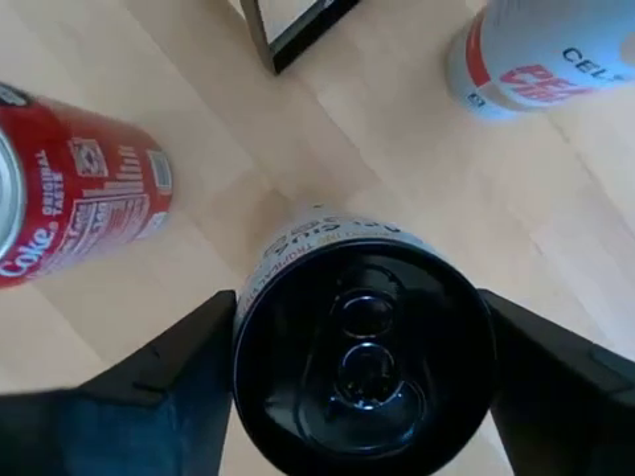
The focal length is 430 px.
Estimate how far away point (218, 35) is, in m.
0.226
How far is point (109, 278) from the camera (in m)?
0.242
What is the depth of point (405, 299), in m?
0.087
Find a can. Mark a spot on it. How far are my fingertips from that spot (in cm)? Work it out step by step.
Where the fingertips would meet: pixel (358, 311), depth ~ 10.9 cm
Can: pixel (33, 184), depth ~ 11.6 cm
Forward = object depth - fingertip depth = 11.6 - 10.9 = 0.7 cm
Right of the fingertips ~ -8.7 cm
Down from the fingertips ~ -3.3 cm
Distance = sqrt(forward**2 + right**2 + down**2) = sqrt(0.7**2 + (-8.7)**2 + (-3.3)**2) = 9.3 cm
